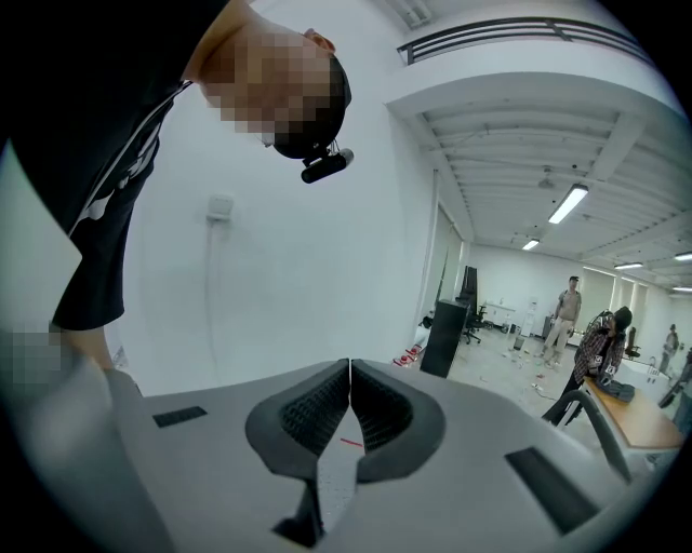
Question: Is the spot at pixel x=235, y=371 nearer the camera than the spot at pixel x=466, y=246, or is it the reverse?
[A] the spot at pixel x=466, y=246 [B] the spot at pixel x=235, y=371
Answer: B

Question: Who's farther from the camera here, the spot at pixel x=492, y=262 or the spot at pixel x=416, y=247?
[A] the spot at pixel x=416, y=247 [B] the spot at pixel x=492, y=262
Answer: B

Question: Is the spot at pixel x=493, y=216 nearer the camera than the spot at pixel x=264, y=242, or is it the reverse?
[A] the spot at pixel x=264, y=242 [B] the spot at pixel x=493, y=216
Answer: A

Question: Where along the depth axis is the spot at pixel x=220, y=180, counting from the camera?
[A] 43 centimeters [B] 24 centimeters
Answer: A

